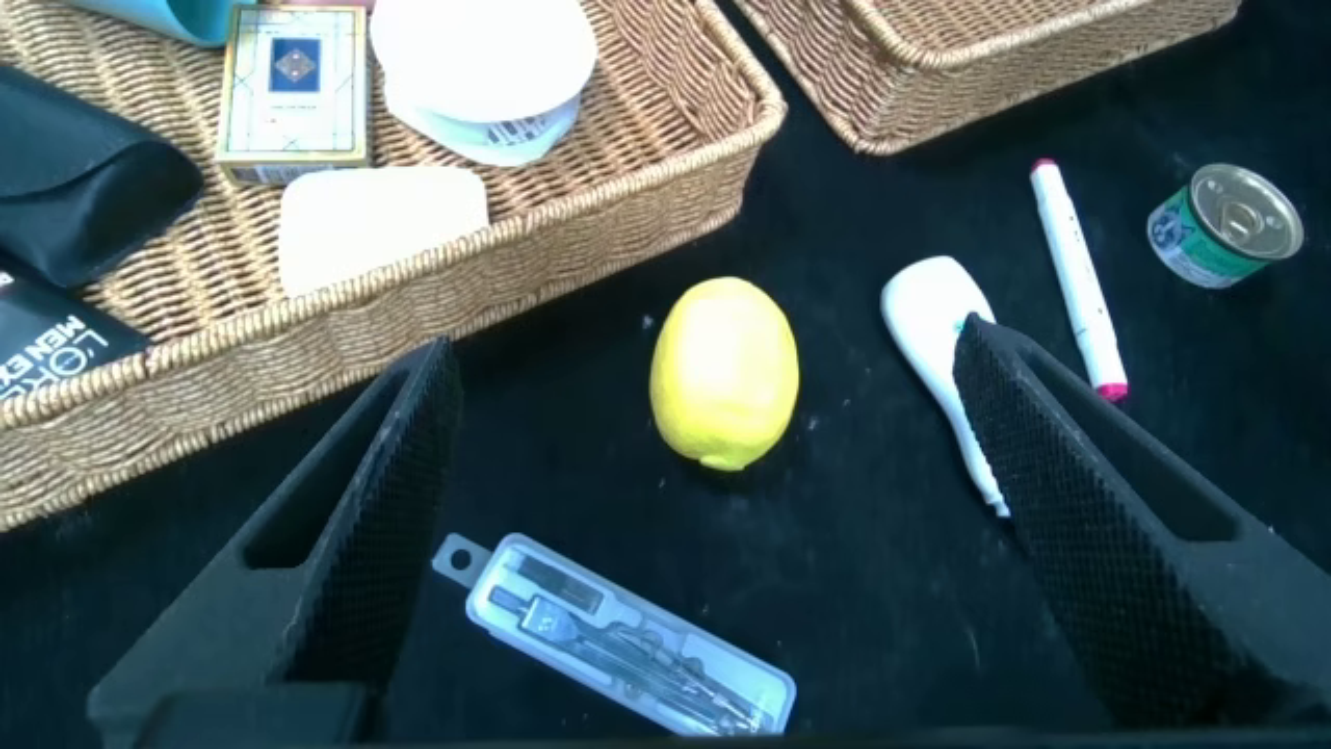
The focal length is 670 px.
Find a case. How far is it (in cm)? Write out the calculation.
Pixel: (614, 637)
Endpoints: (607, 698), (655, 606)
Apparent size = sqrt((655 - 607)**2 + (698 - 606)**2) = 104 px
Real size ~ 3.7 cm
Distance = focal length * real size / apparent size = 670 * 3.7 / 104 = 23.8 cm
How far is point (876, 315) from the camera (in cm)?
34.8
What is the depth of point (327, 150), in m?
0.299
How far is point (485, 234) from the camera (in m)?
0.250
